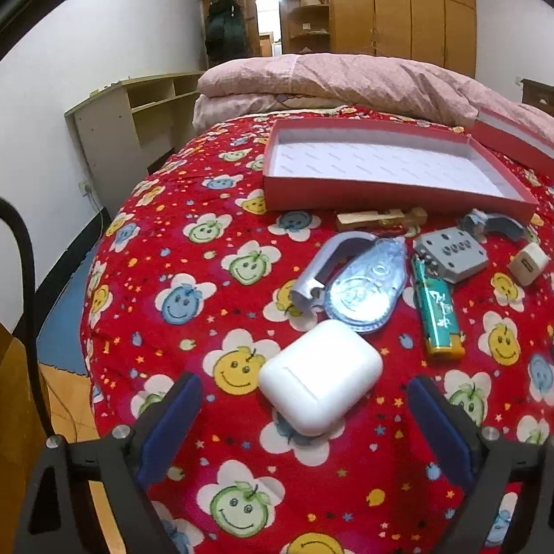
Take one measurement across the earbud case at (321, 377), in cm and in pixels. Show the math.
True size: about 4.1 cm
Opposite edges: (289, 345), (351, 407)
Size in pixels = sqrt((351 - 289)^2 + (407 - 345)^2) = 88 px
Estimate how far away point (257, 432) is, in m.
0.116
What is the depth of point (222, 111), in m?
0.653
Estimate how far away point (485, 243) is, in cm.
19.3
